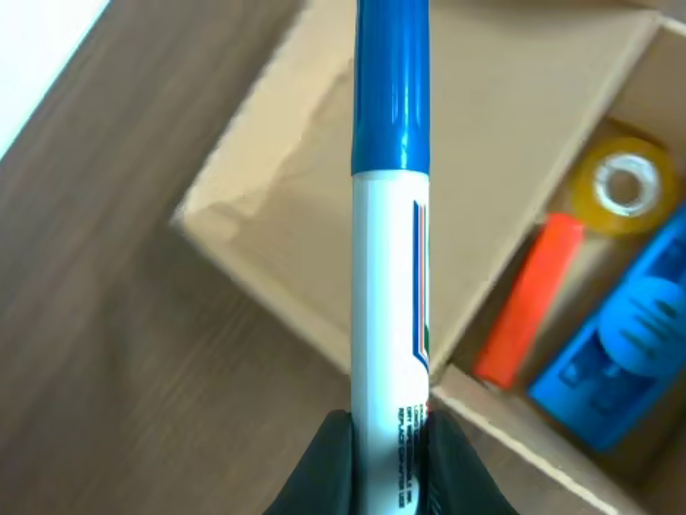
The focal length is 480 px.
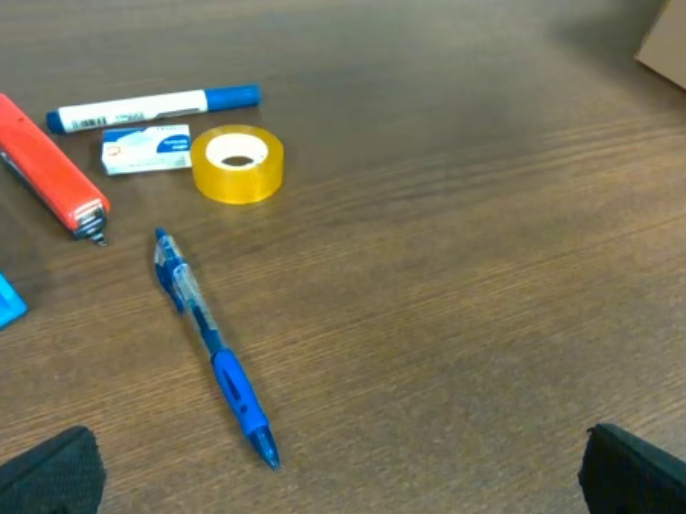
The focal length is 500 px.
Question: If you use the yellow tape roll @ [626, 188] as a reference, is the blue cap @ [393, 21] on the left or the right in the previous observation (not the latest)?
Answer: left

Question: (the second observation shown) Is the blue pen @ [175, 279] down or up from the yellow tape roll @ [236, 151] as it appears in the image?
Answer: down

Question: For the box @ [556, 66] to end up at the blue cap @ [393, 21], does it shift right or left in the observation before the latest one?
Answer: left

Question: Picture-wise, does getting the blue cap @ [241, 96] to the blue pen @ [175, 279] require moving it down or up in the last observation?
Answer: down

